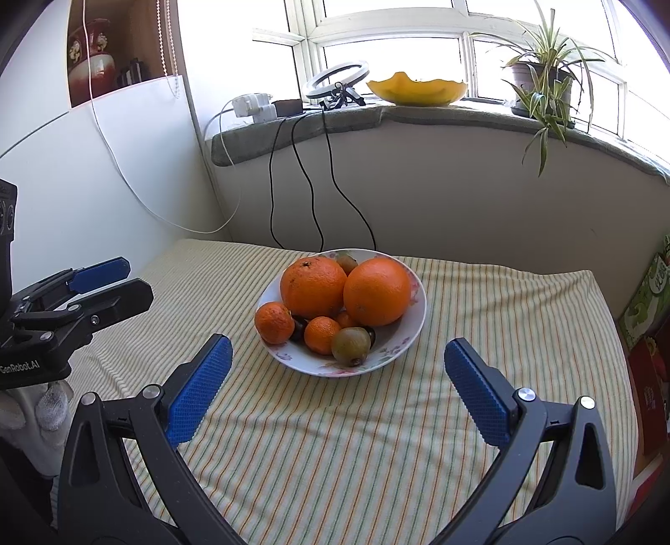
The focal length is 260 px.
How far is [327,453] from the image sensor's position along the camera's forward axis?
0.546ft

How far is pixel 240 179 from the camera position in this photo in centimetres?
55.5

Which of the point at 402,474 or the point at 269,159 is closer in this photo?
the point at 402,474

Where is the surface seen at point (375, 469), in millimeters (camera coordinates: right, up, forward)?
(30, -157, 150)

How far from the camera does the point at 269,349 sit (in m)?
0.223

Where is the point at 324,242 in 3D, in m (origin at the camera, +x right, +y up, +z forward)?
(-0.027, 0.049, 0.579)

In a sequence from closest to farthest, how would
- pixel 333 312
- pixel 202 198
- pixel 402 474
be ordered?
1. pixel 402 474
2. pixel 333 312
3. pixel 202 198

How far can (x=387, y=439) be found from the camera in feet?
0.557

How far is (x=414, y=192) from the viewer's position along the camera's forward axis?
0.449 m

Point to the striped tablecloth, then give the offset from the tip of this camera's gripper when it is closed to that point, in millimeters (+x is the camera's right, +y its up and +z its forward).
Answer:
(482,301), offset (169, -7, 137)

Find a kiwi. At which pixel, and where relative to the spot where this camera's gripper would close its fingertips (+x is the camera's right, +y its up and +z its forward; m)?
(351, 346), offset (0.011, -0.029, 0.073)

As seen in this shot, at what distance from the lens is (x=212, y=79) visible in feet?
1.654

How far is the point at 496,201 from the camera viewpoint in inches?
15.55

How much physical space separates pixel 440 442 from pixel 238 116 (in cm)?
70.0

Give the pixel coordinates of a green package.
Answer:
(647, 301)

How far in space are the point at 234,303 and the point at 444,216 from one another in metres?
0.392

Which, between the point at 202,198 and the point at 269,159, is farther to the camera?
the point at 202,198

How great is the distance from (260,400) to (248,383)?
25 mm

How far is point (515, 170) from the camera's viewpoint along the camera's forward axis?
1.139 feet

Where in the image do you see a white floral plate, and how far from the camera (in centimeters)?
(413, 323), 23.1 centimeters

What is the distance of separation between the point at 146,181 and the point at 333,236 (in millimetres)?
448
